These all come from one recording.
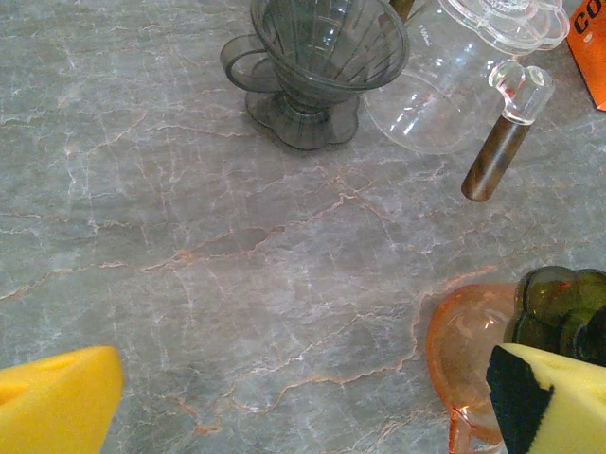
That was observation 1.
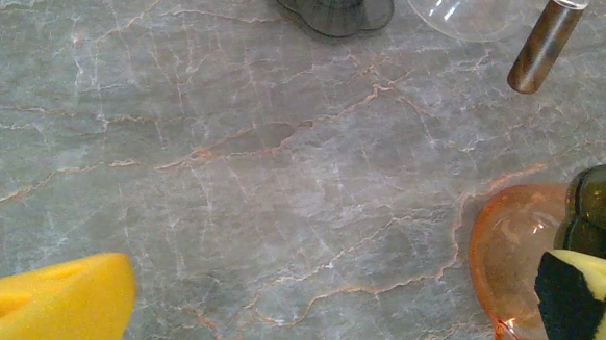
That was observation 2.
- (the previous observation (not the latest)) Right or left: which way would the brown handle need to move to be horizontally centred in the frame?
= left
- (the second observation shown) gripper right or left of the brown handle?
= left
